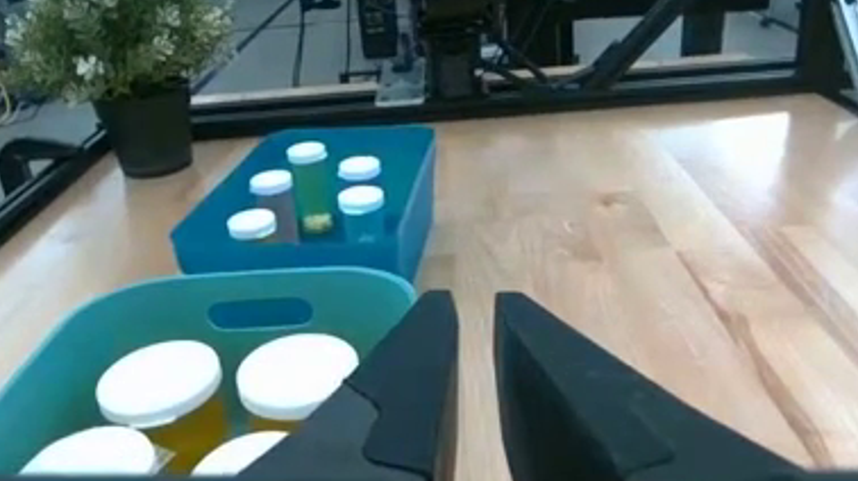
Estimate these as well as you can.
[request] Now determine: the blue bin at (x=209, y=252) or the white cap at (x=155, y=386), which is farther from the camera?
[reply] The blue bin
[request] Any idea how wide the white cap at (x=155, y=386) is?
[reply] 45 mm
[request] How far away does the teal bin at (x=234, y=309) sit from the point where this was shot?
[reply] 327 mm
